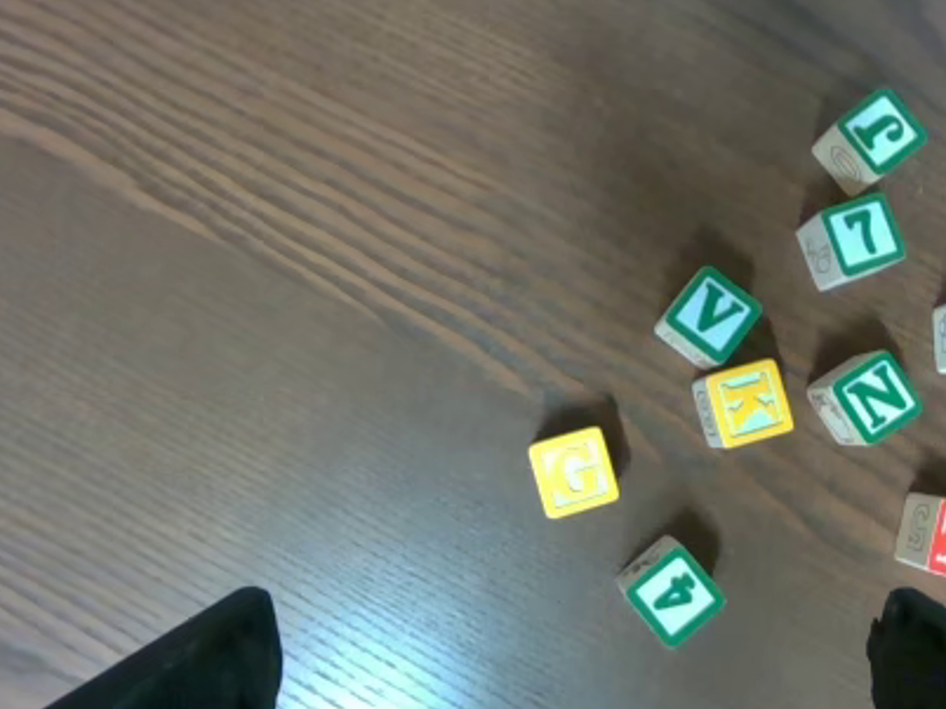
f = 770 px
<question>Taking the small green-lettered wooden cube @ [850, 236] as the reference point, is the yellow-faced cube @ [573, 472] to the right or to the left in the picture?</question>
<answer>left</answer>
<question>Quick check: is the small green-lettered wooden cube @ [850, 236] less than 2 cm wide?</question>
<answer>no</answer>
<question>With fingers that open to 1.8 cm, is the yellow-faced cube @ [573, 472] too wide for the gripper to close around it?</question>
<answer>yes</answer>
<question>Which direction on screen, down or up, brings the small green-lettered wooden cube @ [850, 236] to the yellow-faced cube @ [573, 472]?</question>
<answer>down</answer>
